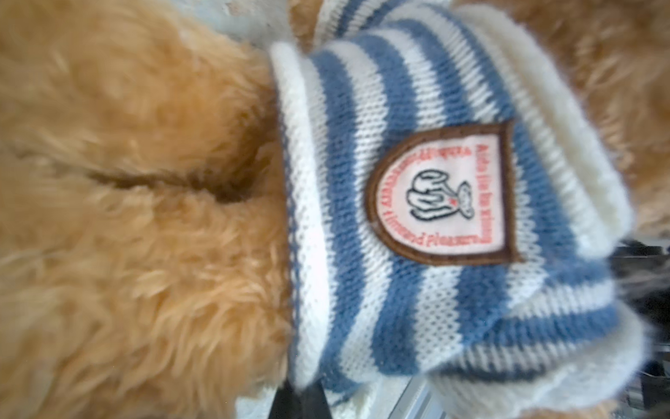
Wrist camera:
[INFO] pixel x=292, y=402 observed depth: 2.9 in.
[INFO] pixel x=570, y=291 z-depth: 3.0 in.
[INFO] dist pixel x=292, y=402 to pixel x=412, y=171: 2.5 in.
[INFO] distance from camera to pixel x=223, y=108: 2.8 in.
[INFO] Euclidean distance pixel x=223, y=108 to pixel x=439, y=150: 2.2 in.
[INFO] depth reading for pixel x=166, y=258: 2.3 in.
